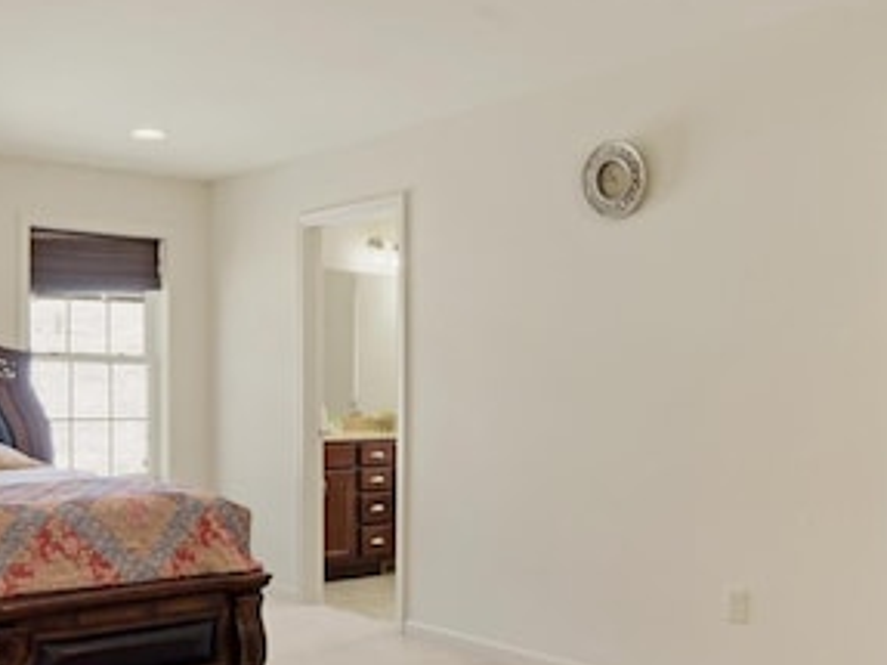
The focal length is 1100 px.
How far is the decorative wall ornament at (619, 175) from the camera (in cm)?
422.7
